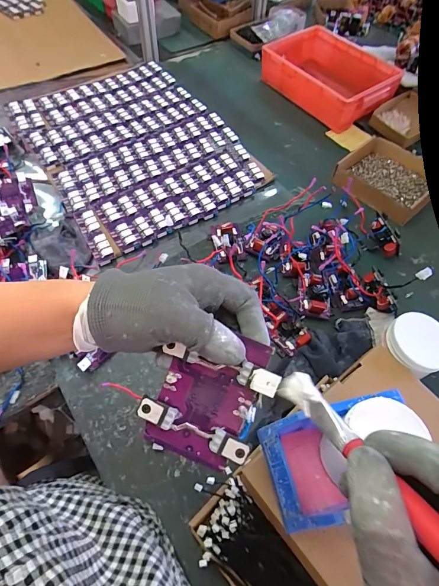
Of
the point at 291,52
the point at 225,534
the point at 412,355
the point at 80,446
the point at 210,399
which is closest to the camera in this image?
the point at 210,399

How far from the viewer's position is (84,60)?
1201mm

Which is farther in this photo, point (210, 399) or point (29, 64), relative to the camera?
point (29, 64)

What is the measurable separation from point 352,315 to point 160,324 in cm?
55.1

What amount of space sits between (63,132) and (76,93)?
0.20 meters

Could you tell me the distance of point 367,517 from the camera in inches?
5.99

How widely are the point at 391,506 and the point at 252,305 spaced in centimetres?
14.5

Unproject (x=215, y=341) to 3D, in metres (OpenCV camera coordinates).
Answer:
(-0.003, 0.032, 0.232)

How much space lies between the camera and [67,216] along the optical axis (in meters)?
0.81

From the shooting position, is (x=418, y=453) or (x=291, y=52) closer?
(x=418, y=453)

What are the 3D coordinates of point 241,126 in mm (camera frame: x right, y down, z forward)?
(66, -508, 1076)

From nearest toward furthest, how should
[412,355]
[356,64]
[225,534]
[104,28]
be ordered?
1. [225,534]
2. [412,355]
3. [356,64]
4. [104,28]

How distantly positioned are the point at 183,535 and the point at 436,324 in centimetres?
49.4

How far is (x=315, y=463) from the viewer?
451 millimetres

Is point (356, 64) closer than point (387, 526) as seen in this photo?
No

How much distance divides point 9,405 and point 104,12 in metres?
1.52

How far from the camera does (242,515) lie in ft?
1.57

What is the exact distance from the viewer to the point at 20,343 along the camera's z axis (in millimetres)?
272

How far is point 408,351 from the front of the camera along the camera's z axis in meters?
0.56

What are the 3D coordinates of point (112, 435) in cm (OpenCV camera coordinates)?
(-17.2, 23.0, 57.0)

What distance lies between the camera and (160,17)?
127.1 cm

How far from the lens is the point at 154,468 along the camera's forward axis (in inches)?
21.55

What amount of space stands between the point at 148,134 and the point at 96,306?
2.840 ft
